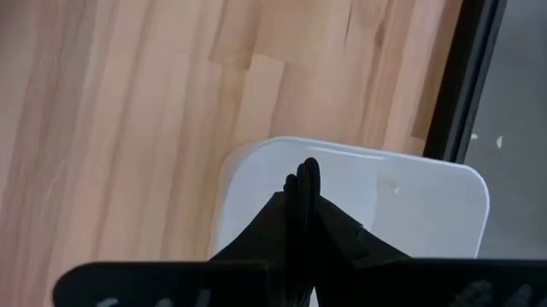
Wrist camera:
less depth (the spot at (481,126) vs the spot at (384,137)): The spot at (384,137).
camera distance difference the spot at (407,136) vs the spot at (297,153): 1.2 in.
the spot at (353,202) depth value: 8.2 in.
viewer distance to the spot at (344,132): 8.2 in.
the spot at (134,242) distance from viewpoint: 6.9 in.
